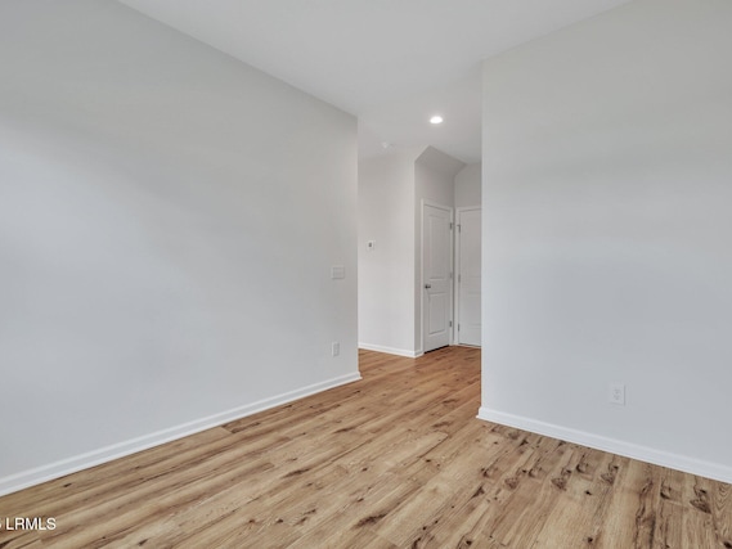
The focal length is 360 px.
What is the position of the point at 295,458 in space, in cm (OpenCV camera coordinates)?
(-43, 111, 220)

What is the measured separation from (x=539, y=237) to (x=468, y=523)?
1.82 meters

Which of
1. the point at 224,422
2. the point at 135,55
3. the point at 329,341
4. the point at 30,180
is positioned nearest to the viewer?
the point at 30,180

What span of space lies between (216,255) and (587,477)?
2707 millimetres

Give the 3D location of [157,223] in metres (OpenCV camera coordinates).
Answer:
(-1.35, -0.33, 2.36)

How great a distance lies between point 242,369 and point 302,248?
114cm

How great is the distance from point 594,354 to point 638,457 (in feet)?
2.03

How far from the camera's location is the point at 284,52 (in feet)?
8.82

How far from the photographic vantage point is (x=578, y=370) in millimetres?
2397

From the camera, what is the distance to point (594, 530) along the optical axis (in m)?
1.58

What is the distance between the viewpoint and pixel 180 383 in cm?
248

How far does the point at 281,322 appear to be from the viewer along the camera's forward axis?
310 centimetres

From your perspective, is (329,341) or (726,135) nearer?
(726,135)

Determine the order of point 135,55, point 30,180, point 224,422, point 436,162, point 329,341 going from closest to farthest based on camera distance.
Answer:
point 30,180 → point 135,55 → point 224,422 → point 329,341 → point 436,162

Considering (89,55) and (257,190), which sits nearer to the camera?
(89,55)

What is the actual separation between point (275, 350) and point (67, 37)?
7.83 ft

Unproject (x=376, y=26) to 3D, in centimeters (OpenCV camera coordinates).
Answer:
(7, -164, 240)

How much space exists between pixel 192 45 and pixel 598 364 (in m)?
3.47

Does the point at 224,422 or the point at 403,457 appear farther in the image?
the point at 224,422

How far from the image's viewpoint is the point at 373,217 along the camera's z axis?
202 inches

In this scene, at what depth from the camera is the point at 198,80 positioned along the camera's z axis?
2.56m

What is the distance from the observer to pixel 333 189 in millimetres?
3552

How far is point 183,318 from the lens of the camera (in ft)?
8.16
